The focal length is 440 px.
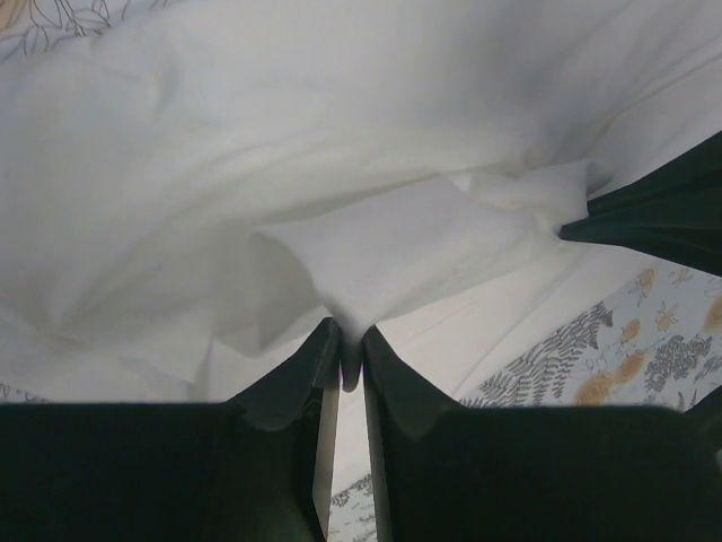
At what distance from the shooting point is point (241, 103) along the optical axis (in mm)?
161

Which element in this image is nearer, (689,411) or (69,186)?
(69,186)

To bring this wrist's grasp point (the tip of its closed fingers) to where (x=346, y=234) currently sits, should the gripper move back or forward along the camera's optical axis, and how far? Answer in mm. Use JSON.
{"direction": "forward", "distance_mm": 25}

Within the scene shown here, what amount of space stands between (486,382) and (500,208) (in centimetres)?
12.7

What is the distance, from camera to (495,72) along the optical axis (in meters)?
0.197

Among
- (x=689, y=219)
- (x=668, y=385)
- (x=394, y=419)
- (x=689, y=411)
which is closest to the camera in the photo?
(x=394, y=419)

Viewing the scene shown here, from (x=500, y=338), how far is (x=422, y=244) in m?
0.117

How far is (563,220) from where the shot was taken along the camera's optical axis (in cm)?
21.6

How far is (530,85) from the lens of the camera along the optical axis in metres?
0.206

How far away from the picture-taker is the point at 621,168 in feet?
0.832

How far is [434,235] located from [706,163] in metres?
0.103

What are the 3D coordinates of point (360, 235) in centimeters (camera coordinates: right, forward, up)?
(0.3, 17.5, 1.6)

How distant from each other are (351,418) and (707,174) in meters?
0.194

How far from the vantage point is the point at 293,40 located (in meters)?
0.159

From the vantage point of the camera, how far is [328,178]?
0.608ft

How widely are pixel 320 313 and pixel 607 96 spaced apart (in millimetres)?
187

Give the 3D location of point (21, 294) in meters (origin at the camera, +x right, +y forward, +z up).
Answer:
(-0.118, 0.156, -0.007)

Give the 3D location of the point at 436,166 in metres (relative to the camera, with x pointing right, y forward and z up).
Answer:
(0.038, 0.203, 0.050)

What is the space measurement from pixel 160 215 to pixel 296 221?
0.052 m

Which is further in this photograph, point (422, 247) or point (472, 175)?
point (472, 175)

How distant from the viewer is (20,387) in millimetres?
168

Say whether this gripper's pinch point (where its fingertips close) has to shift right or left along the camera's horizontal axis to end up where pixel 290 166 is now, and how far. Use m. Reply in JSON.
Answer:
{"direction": "left", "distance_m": 0.023}

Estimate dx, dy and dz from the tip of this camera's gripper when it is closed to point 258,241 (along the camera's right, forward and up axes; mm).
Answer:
(-37, 33, 32)

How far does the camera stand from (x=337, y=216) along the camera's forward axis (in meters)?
0.183

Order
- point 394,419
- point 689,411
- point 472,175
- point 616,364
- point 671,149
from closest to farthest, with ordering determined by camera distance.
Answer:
point 394,419
point 472,175
point 671,149
point 616,364
point 689,411

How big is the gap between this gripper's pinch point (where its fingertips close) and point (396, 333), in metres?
0.080

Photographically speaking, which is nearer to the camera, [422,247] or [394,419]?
[394,419]
